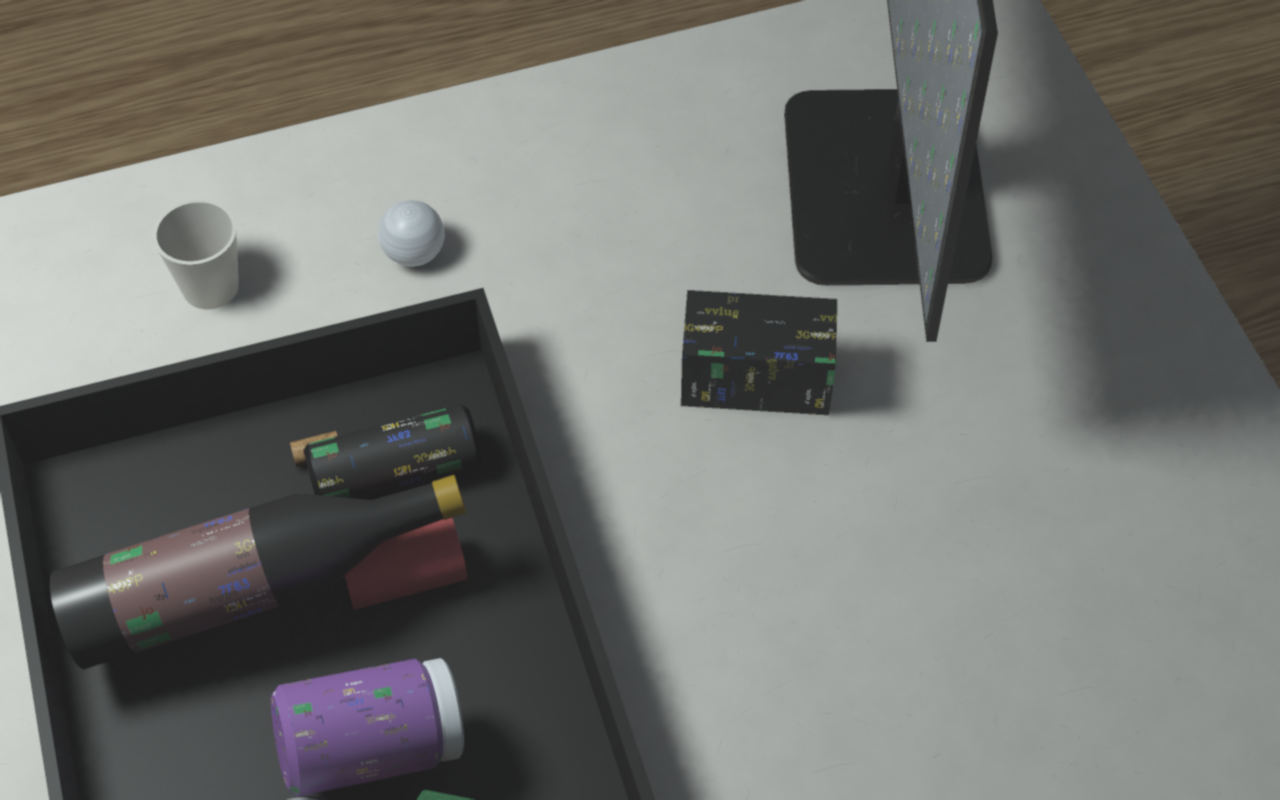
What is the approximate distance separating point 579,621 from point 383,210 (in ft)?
1.570

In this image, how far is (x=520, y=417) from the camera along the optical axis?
5.261 feet

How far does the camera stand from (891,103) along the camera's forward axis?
6.145 feet

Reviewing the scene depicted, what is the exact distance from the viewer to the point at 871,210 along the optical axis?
5.915 feet

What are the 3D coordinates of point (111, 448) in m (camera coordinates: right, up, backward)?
(-0.429, -0.039, -1.674)

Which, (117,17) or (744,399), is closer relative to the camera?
(744,399)

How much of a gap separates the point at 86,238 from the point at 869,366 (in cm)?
68.8

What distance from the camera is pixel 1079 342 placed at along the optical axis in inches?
68.30

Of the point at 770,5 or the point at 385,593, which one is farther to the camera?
the point at 770,5

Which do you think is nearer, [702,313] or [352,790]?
[352,790]

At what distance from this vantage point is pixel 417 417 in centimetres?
163.3

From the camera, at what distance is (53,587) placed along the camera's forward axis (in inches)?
58.73

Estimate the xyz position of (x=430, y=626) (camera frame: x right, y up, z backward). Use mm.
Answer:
(-161, -174, -1582)

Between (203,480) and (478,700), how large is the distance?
301 mm

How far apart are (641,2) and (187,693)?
1520 millimetres

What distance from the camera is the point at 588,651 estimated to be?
4.965ft

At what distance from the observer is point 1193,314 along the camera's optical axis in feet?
5.745
